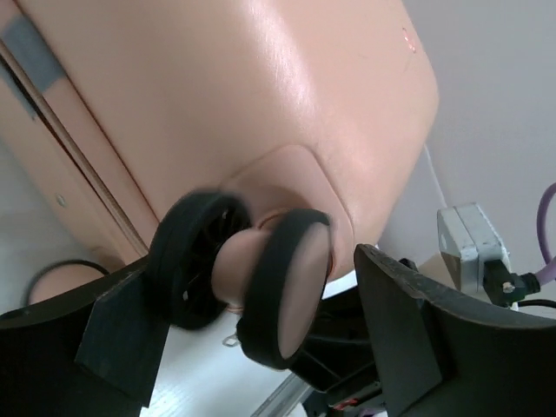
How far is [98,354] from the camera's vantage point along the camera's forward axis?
8.4cm

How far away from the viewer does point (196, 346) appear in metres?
0.325

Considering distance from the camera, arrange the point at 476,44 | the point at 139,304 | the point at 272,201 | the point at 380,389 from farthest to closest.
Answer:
the point at 476,44 > the point at 380,389 > the point at 272,201 > the point at 139,304

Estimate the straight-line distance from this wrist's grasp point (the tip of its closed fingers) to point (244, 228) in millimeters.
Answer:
15

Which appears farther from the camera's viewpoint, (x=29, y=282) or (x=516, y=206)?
(x=516, y=206)

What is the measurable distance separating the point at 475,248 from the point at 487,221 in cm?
2.2

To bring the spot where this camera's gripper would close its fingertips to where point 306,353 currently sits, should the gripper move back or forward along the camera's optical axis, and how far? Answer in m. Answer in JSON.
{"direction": "forward", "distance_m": 0.082}

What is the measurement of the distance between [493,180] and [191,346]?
56.7cm

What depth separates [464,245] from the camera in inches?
7.36

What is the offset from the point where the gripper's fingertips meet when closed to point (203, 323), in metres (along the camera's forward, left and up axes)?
(-0.022, 0.022, -0.026)

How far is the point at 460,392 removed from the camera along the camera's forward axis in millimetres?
67

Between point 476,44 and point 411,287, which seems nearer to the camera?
point 411,287

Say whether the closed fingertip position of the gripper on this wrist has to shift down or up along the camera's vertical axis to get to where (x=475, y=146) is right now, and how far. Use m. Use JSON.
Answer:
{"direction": "up", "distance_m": 0.130}

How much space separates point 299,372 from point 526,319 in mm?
204

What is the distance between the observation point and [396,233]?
719 mm

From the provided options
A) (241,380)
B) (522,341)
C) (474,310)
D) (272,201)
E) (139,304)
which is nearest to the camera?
(522,341)

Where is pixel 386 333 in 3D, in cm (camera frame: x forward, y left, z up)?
(10.9, -3.5, -4.0)

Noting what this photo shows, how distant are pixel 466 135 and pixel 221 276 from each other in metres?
0.623

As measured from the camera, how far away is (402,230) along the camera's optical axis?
709 mm

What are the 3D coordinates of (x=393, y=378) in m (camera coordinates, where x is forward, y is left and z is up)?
(0.104, -0.036, -0.052)

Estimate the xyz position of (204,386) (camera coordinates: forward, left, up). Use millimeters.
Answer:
(320, 68, -166)

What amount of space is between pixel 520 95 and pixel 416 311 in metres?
0.627

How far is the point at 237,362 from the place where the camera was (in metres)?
0.356

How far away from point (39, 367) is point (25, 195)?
237mm

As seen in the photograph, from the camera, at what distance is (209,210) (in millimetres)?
121

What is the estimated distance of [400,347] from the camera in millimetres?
96

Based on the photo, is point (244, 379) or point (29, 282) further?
point (244, 379)
